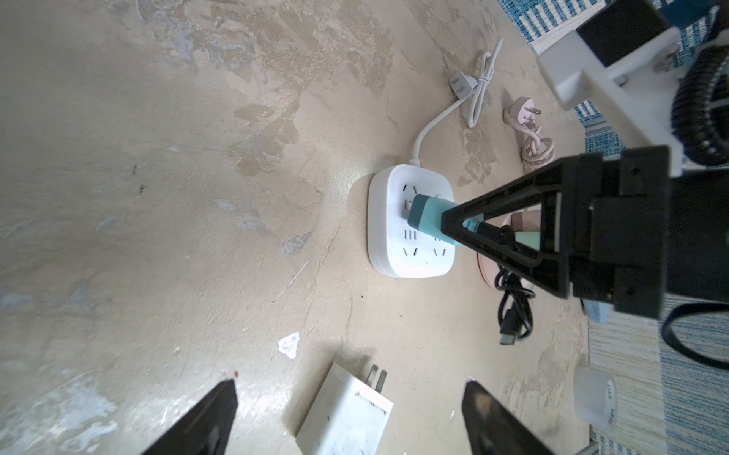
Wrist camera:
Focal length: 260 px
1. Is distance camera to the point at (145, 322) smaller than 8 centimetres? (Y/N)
N
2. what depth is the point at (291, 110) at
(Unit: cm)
roughly 21 centimetres
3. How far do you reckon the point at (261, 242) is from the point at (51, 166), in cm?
roughly 11 centimetres
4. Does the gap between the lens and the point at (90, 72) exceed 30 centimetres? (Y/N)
N
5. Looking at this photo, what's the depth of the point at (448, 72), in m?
roughly 0.34 metres
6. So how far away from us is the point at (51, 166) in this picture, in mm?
roughly 130 millimetres
